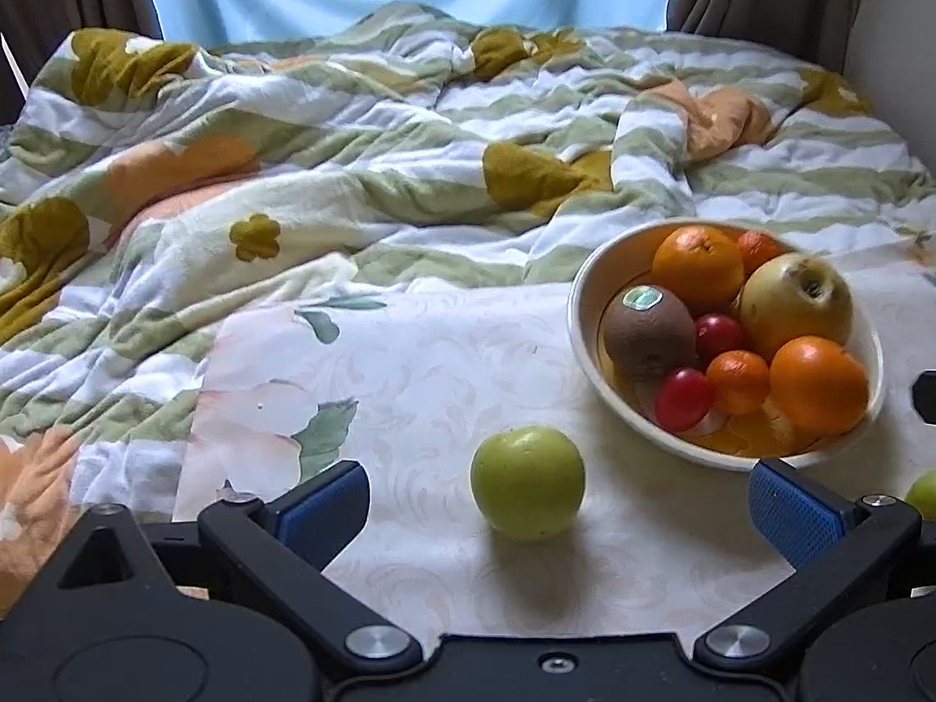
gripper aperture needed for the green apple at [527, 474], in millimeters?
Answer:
Probably around 52 millimeters.
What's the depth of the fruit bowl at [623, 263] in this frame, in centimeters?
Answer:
The depth is 39.6 centimeters.
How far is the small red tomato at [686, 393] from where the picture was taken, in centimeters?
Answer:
The depth is 31.5 centimeters.
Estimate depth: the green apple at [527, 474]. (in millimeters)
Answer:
Maybe 263 millimeters.
